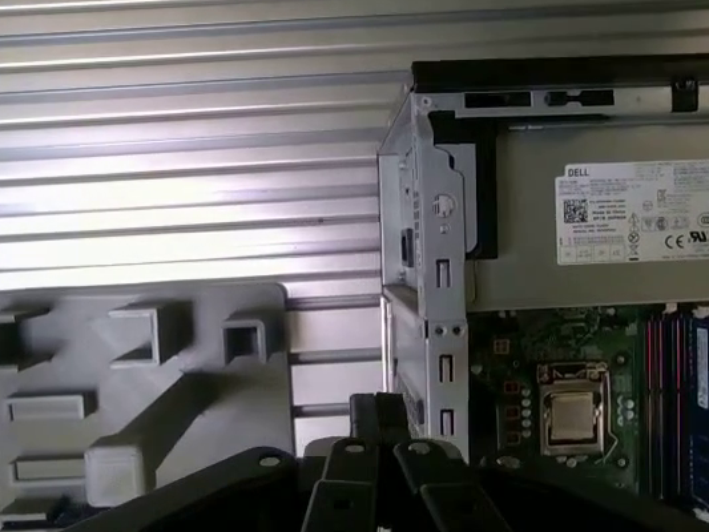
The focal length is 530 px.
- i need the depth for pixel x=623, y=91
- Seen from the camera, pixel x=623, y=91 lies at a depth of 8.4 inches.
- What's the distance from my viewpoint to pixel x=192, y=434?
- Relative to the camera, pixel x=192, y=434 sits at a depth of 14.7 inches.
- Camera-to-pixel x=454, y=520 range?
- Looking through the camera, pixel x=454, y=520 is about 3.5 inches away.
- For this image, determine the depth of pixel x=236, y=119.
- The estimated depth of pixel x=236, y=119 from the camera is 14.6 inches.
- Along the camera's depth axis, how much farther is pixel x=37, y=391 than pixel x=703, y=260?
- Pixel x=37, y=391 is more remote from the camera than pixel x=703, y=260 by 5.4 inches.
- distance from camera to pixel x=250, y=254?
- Looking through the camera, pixel x=250, y=254 is about 14.8 inches away.
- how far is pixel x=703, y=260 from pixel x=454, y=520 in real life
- The direct distance between pixel x=454, y=520 and pixel x=703, y=260 works out to 7.8 inches.
